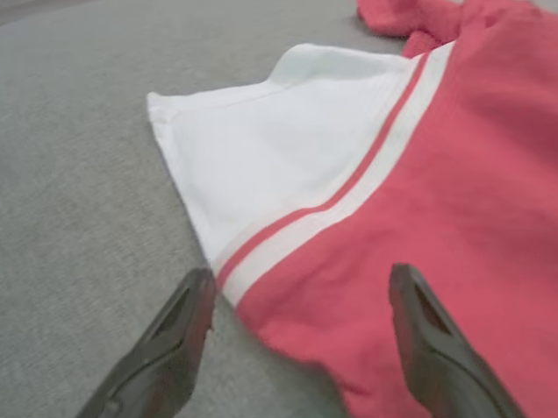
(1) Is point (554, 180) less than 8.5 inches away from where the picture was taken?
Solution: yes
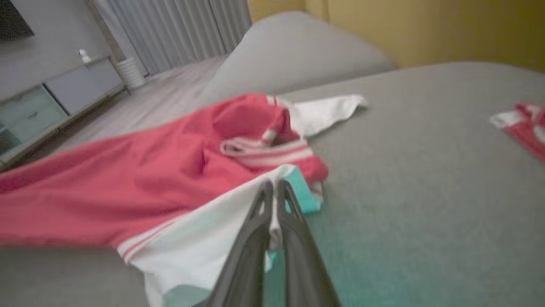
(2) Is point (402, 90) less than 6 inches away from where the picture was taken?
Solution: no
